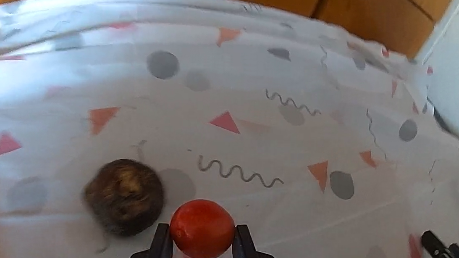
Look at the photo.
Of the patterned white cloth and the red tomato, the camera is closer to the red tomato.
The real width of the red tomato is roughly 27 mm.
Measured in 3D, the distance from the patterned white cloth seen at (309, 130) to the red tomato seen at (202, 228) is 185 mm.
